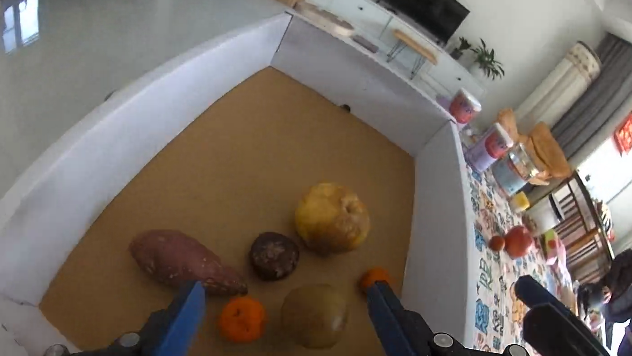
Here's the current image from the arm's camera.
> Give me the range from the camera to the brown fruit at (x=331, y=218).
Maybe 8.8 inches.
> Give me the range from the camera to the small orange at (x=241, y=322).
Maybe 6.9 inches.
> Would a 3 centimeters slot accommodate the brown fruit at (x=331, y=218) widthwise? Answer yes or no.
no
